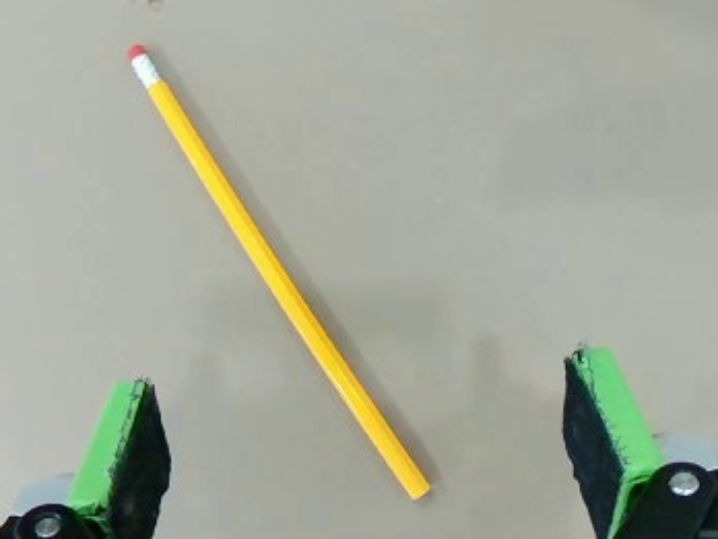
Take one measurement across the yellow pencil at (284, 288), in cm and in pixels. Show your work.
Actual span ≈ 18.4 cm
Opposite edges: (130, 52), (419, 494)
Apparent span = √((419 − 130)² + (494 − 52)²) = 528 px
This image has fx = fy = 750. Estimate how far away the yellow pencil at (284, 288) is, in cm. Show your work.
Depth = focal length × actual span / apparent span = 750 × 18.4 / 528 = 26.1 cm
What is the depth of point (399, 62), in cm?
25.2
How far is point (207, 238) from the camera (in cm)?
25.6
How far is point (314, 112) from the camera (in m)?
0.26
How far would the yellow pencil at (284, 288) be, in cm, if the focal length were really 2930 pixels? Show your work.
Depth = focal length × actual span / apparent span = 2930 × 18.4 / 528 = 102.1 cm
